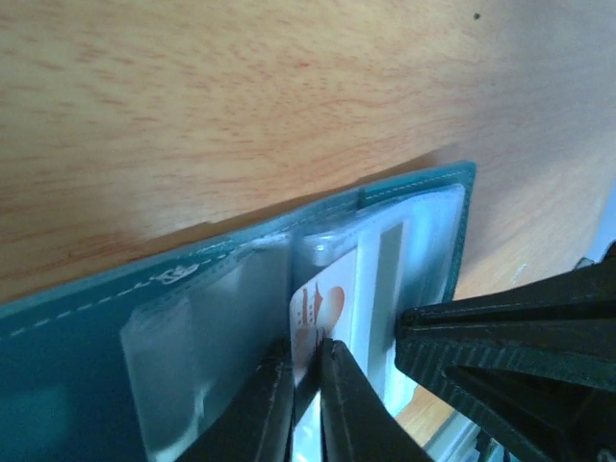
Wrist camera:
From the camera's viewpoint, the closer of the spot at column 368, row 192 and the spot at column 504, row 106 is the spot at column 368, row 192.
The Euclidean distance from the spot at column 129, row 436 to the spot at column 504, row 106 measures 176 mm.
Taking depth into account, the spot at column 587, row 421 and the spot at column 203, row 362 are 117 mm apart.
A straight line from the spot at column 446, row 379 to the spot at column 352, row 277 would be 51 mm long.
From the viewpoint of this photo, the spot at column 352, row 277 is 96 mm away.
